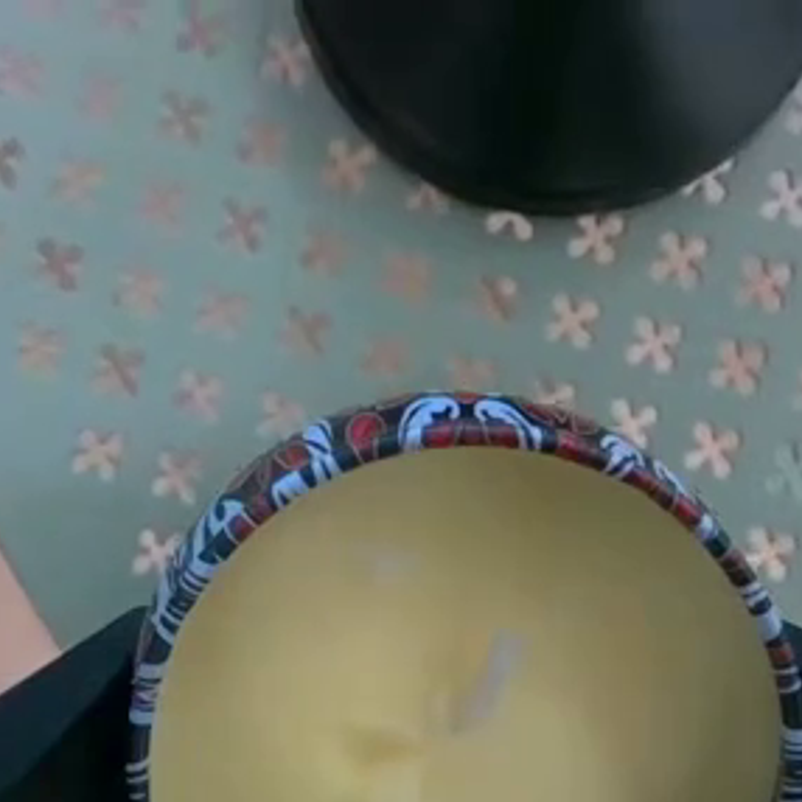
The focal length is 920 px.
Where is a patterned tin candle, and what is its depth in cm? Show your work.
Pixel: (466, 772)
Endpoints: (136, 701), (800, 701)
Size in pixels = 800 - 136 = 664 px
Physical size: about 6.0 cm
Depth = focal length * physical size / size in pixels = 920 * 6.0 / 664 = 8.3 cm
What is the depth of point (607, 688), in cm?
8.9
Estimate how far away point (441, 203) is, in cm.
11.9
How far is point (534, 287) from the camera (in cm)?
11.9
